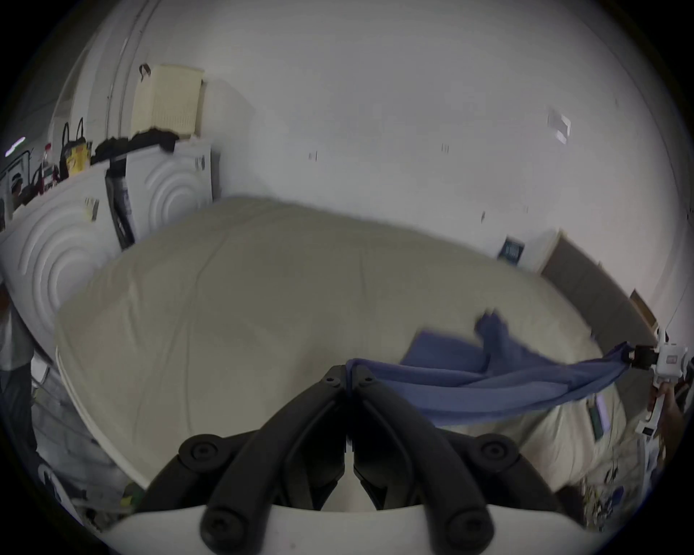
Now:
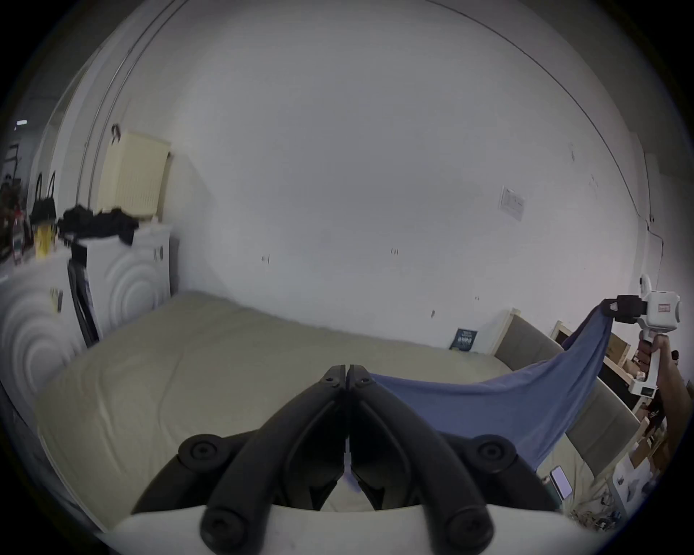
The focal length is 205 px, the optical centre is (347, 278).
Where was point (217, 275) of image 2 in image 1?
[261, 178]
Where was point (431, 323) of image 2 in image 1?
[480, 226]
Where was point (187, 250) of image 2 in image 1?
[229, 160]
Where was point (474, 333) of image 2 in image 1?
[521, 248]
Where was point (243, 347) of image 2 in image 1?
[293, 227]
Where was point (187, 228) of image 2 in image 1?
[227, 140]
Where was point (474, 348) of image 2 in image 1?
[521, 263]
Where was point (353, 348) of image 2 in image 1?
[405, 236]
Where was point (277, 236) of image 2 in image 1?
[324, 131]
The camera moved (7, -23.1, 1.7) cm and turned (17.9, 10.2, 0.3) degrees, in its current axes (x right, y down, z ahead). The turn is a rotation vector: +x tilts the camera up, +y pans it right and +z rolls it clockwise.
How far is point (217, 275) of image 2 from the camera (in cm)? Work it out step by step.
Match in image 1: (261, 178)
Lens distortion: too large to triangulate
Estimated depth ≈ 105.6 cm
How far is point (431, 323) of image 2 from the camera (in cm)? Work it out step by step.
Match in image 1: (480, 226)
Lens distortion: too large to triangulate
Estimated depth ≈ 115.0 cm
